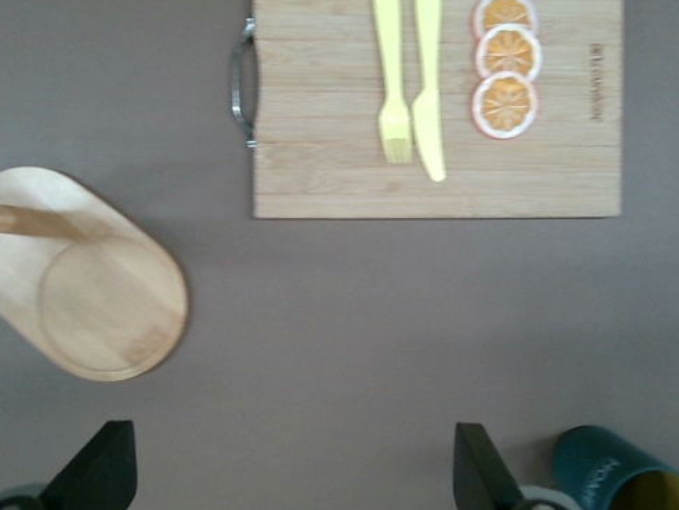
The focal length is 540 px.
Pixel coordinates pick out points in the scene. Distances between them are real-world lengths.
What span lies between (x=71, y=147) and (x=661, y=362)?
0.578m

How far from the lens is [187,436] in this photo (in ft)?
1.602

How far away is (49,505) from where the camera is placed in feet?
0.373

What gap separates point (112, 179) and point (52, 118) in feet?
0.248

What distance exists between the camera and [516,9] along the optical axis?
47.3cm

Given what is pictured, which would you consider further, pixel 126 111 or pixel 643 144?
pixel 643 144

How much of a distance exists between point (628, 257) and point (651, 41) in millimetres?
202

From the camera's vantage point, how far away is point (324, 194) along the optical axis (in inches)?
18.60

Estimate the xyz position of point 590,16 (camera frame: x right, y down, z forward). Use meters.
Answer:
(0.223, -0.213, 0.481)

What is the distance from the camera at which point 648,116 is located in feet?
1.655

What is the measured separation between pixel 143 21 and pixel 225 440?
0.383m

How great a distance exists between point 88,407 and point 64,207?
180 mm

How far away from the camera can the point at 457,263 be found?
498 mm

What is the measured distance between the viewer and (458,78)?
1.558 ft

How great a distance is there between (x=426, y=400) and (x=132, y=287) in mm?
284

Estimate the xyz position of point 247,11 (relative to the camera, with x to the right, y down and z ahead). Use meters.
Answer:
(-0.082, -0.217, 0.477)

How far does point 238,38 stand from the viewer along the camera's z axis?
477 millimetres

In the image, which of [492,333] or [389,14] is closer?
[389,14]

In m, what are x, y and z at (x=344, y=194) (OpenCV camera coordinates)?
(0.004, -0.052, 0.474)

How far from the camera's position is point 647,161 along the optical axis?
50.6 cm
